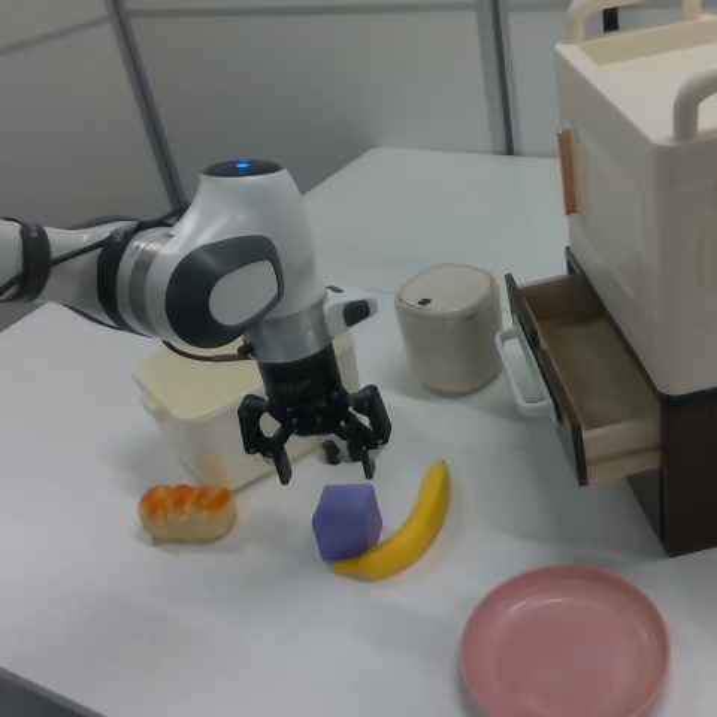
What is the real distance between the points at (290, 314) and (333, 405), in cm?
12.4
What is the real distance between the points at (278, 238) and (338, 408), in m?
0.199
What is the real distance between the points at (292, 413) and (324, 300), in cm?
13.2
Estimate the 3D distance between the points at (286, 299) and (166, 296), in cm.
12.2
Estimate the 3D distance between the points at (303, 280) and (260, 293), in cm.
6.8
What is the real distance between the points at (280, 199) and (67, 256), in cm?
17.8
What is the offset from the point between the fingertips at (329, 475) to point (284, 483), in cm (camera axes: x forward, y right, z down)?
-0.5, -4.6, 0.7
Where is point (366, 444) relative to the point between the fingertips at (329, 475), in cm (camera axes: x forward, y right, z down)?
-4.1, 4.5, -3.7
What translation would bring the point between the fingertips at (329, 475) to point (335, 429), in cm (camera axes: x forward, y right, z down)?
-5.5, 1.5, -5.4
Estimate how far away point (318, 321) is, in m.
0.839
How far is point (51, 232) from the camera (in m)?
0.735
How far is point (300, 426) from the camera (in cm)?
91.6
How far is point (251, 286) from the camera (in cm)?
74.7
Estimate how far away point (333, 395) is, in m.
0.895
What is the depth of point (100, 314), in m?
0.774
